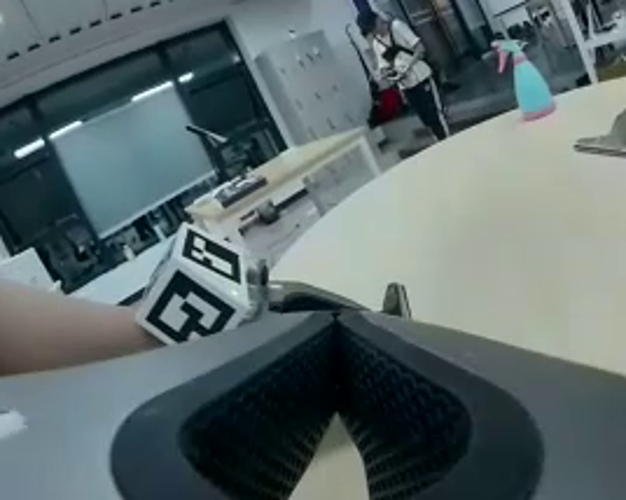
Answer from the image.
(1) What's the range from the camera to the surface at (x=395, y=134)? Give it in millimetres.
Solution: 4181 millimetres
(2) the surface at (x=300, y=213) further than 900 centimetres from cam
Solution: no
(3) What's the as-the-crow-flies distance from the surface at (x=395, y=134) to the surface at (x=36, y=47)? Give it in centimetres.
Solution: 431 centimetres
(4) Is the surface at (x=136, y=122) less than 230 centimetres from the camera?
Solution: no
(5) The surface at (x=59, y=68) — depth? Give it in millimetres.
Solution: 3099 millimetres
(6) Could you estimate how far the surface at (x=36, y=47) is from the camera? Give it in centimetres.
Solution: 278 centimetres
